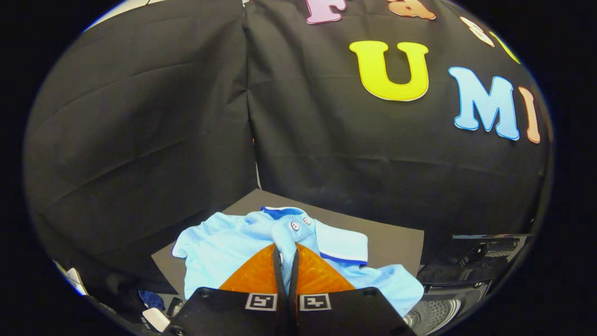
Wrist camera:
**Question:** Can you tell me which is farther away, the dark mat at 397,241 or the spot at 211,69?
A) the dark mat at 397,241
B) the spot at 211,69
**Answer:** B)

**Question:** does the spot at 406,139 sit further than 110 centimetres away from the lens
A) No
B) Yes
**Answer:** A)

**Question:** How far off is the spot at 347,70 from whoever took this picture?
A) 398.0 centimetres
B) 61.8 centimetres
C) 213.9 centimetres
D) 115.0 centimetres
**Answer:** B)

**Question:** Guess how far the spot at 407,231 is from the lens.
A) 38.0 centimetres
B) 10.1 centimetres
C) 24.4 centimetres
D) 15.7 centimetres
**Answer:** C)

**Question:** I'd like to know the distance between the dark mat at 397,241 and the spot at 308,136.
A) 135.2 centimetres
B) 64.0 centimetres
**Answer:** B)

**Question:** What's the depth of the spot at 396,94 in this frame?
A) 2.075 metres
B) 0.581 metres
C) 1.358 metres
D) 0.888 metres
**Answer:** B)

